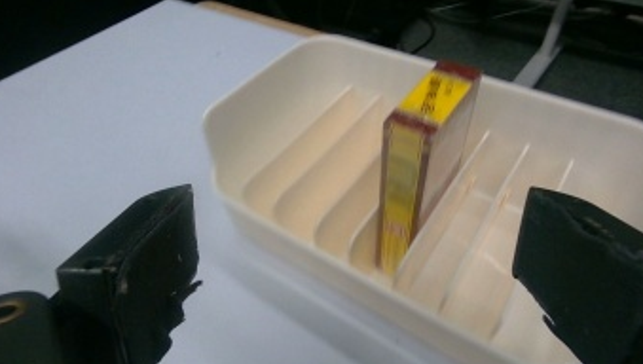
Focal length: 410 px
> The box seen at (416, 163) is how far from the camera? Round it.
0.19 m.
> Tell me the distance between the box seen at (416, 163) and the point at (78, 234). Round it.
0.26 m.
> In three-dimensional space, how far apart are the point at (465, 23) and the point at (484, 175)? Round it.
1.81 m.
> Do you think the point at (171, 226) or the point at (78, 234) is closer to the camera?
The point at (171, 226).
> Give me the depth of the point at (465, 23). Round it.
1.87 m.
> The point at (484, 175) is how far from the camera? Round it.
0.29 m.
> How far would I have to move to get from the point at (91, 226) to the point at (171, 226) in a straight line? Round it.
0.28 m.
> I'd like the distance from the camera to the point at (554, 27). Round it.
1.52 m.
